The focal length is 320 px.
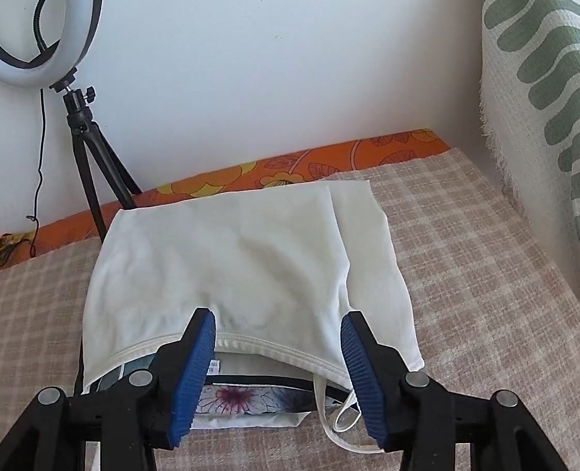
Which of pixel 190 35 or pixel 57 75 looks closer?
pixel 57 75

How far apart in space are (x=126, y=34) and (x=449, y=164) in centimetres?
45.8

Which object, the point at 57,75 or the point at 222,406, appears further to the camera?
the point at 57,75

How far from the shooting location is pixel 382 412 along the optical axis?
2.67 inches

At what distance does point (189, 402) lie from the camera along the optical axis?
3.04 inches

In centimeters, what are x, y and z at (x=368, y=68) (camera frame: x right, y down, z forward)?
(11.3, -23.4, 39.8)

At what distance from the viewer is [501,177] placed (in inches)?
14.80

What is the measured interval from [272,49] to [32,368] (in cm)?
49.2

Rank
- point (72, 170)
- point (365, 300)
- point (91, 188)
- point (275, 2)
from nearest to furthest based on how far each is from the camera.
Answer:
point (365, 300)
point (275, 2)
point (91, 188)
point (72, 170)

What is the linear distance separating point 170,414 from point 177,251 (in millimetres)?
219

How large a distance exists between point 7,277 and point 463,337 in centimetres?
62.8

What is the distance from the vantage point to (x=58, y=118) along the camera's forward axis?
1.100ft

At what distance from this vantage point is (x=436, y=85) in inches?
16.96

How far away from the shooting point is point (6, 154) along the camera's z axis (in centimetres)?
33.6

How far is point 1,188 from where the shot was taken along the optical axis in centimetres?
36.8

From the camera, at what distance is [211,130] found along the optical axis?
42.1 centimetres

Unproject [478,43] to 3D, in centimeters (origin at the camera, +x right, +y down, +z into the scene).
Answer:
(31.1, -31.0, 38.2)

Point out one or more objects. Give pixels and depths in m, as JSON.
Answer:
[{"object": "plaid bedspread", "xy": [480, 304], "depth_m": 0.264}]
